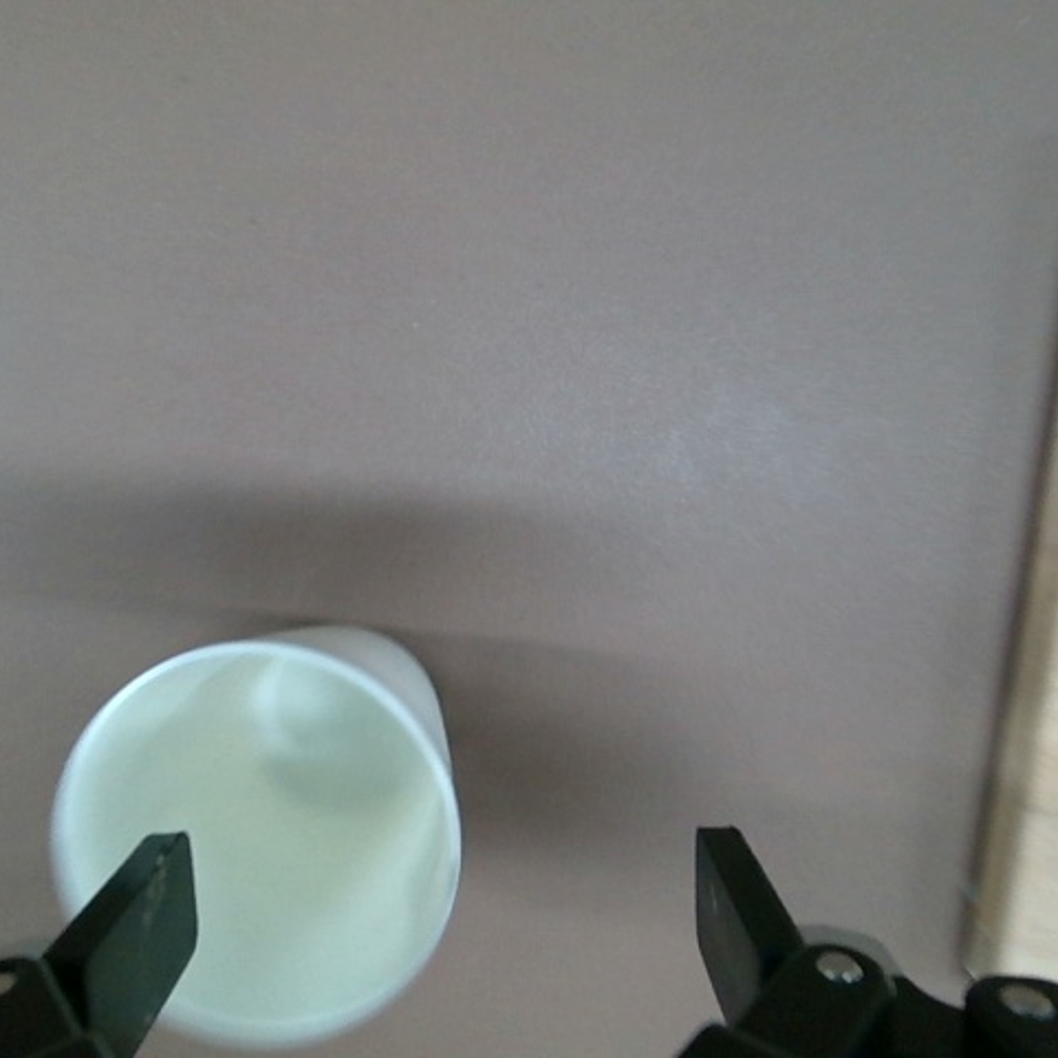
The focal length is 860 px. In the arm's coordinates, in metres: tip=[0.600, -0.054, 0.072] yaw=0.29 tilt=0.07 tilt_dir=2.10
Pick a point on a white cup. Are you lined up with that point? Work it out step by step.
White cup: at (292, 748)
Going straight down, the gripper lands at: (464, 734)
Gap right in the image: about -0.048 m
Gap up in the image: about -0.002 m
Image right, in the arm's axes = (cos(yaw), sin(yaw)) = (cos(0.29), sin(0.29)) = (0.958, 0.286)
Image up, in the arm's axes = (-sin(yaw), cos(yaw)) = (-0.286, 0.958)
Move = gap right * image right + gap up * image up = -0.048 * (0.958, 0.286) + (-0.002) * (-0.286, 0.958) = (-0.045, -0.016) m
Goal = tip + move = (0.600, -0.054) + (-0.045, -0.016) = (0.555, -0.070) m
Distance to move = sqrt((-0.045)^2 + (-0.016)^2) = 0.048 m
Lined up (within 0.02 m)? 0.048 >= 0.02, so no
